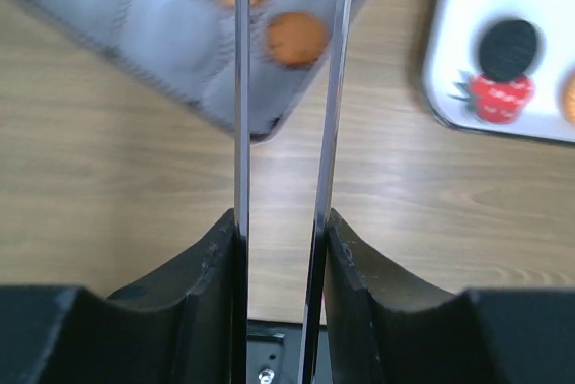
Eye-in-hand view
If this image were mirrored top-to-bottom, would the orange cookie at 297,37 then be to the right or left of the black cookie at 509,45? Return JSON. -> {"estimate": "left"}
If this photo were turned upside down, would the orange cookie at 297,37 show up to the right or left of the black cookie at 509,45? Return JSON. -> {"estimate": "right"}
